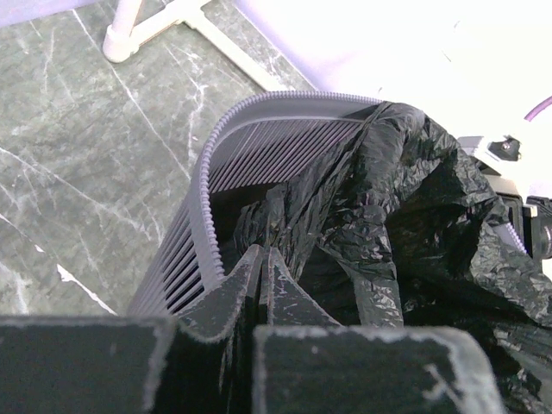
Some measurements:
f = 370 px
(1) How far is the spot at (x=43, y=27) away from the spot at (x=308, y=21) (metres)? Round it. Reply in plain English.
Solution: Looks like 0.49 m.
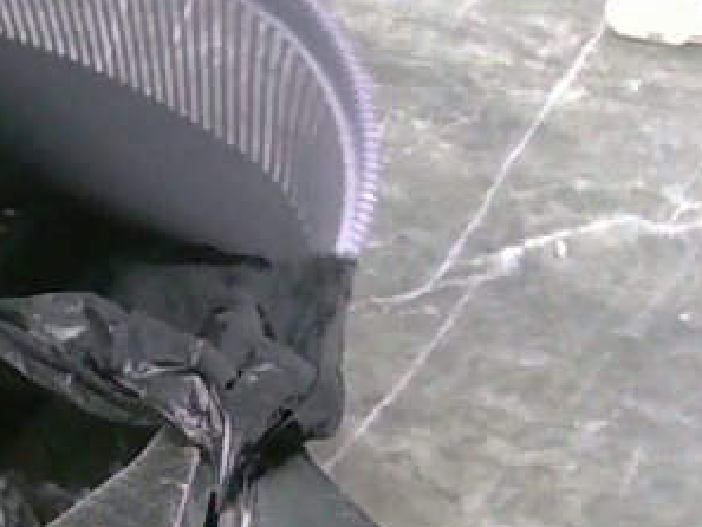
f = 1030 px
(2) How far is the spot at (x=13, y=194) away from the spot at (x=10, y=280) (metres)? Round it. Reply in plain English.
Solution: Looks like 0.04 m.
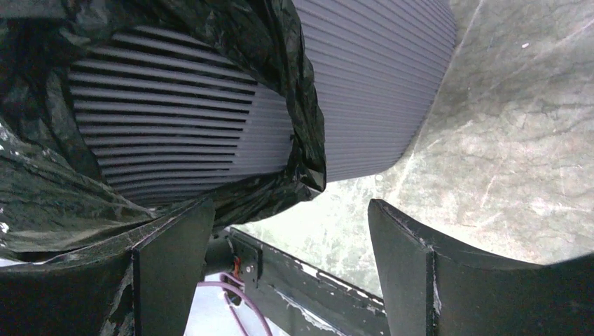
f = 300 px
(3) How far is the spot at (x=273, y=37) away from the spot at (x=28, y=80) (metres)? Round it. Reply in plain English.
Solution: Looks like 0.08 m.
